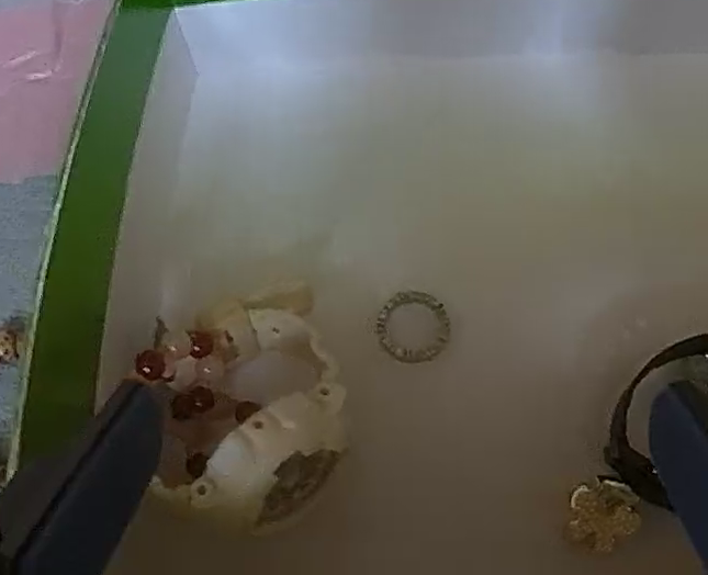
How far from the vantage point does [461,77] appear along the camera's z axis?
0.24 metres

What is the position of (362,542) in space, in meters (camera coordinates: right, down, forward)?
(0.002, 0.072, 0.180)

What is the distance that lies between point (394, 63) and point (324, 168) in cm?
5.1

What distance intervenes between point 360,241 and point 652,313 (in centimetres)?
9.7

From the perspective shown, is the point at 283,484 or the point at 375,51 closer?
the point at 283,484

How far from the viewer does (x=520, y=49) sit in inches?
9.32

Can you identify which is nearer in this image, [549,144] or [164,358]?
[164,358]

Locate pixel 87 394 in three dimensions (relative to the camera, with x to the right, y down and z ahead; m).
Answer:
(-0.066, 0.028, 0.157)

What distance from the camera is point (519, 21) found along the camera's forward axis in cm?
22.6

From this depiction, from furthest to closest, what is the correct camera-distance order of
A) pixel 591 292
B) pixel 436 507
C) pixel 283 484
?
pixel 591 292 → pixel 436 507 → pixel 283 484

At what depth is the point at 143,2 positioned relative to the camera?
0.633 ft

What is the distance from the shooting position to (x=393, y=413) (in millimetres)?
195

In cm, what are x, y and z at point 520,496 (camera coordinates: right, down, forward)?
(4.6, 6.0, 18.1)

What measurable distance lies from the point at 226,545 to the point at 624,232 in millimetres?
160

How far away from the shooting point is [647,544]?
171mm

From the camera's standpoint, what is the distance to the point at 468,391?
19.6 cm

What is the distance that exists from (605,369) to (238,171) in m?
0.14

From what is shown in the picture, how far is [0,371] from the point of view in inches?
8.23

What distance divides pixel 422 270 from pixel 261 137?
78mm

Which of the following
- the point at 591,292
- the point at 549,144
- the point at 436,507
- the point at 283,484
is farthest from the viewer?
the point at 549,144

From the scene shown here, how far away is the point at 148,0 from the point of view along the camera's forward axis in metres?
0.20

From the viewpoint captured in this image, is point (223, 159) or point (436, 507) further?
point (223, 159)

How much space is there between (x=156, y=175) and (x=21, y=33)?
0.15 metres
